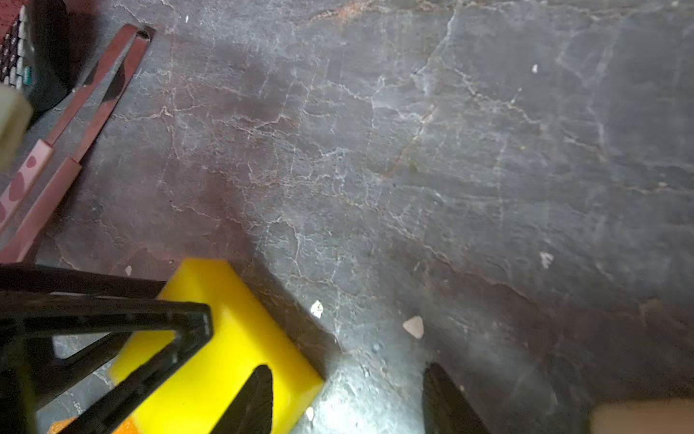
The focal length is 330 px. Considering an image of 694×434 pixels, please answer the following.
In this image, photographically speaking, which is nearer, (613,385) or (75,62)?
(613,385)

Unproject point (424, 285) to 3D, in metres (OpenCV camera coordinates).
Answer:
(0.034, 0.028, 0.148)

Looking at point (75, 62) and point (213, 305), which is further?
point (75, 62)

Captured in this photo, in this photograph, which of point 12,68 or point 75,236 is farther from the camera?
point 12,68

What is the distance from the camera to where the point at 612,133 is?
0.431ft

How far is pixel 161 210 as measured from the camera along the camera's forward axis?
0.714 feet

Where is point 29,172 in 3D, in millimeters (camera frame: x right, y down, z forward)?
(-232, -30, 231)

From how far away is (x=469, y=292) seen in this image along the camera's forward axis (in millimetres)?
141

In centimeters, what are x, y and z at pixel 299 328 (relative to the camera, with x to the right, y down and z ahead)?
(-2.4, 5.2, 16.6)

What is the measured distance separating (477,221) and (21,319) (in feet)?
0.54

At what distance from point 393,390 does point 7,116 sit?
0.614ft

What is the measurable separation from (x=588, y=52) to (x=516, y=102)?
0.03 metres

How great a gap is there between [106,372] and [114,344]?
52 mm

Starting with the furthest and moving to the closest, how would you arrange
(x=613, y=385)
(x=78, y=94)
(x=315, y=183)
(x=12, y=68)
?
1. (x=12, y=68)
2. (x=78, y=94)
3. (x=315, y=183)
4. (x=613, y=385)

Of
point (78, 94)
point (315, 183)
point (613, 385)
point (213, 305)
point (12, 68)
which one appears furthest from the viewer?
point (12, 68)

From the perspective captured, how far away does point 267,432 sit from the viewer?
0.09 metres

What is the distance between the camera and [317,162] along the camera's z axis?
17.9 centimetres

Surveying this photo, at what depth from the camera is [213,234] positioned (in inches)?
7.76

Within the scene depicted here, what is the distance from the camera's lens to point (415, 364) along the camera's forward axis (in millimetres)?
144

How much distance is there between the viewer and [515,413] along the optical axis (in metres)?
0.13

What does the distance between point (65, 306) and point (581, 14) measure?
23.0cm

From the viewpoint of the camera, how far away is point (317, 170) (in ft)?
0.58

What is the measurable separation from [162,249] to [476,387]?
0.631 feet
